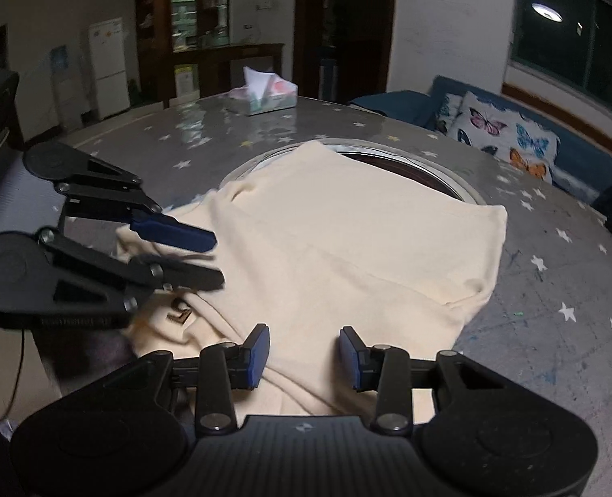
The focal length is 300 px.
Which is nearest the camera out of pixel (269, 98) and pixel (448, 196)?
Pixel (448, 196)
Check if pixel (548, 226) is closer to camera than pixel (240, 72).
Yes
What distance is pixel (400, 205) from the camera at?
0.305 m
